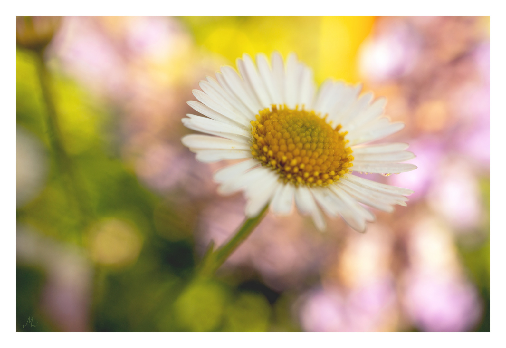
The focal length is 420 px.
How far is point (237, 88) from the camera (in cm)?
3.8
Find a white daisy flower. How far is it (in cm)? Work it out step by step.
Position in the image: (297, 141)
Edge pixels: (189, 101), (412, 192)
Size in pixels = √((412 − 189)² + (192 − 101)²) = 241 px
Physical size ≈ 2.1 cm
Distance = focal length × physical size ÷ size in pixels = 420 × 2.1 ÷ 241 = 3.7 cm
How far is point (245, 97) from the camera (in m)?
0.039
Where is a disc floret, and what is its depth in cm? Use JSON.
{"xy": [300, 146], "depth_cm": 3.6}
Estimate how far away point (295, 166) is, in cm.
3.5
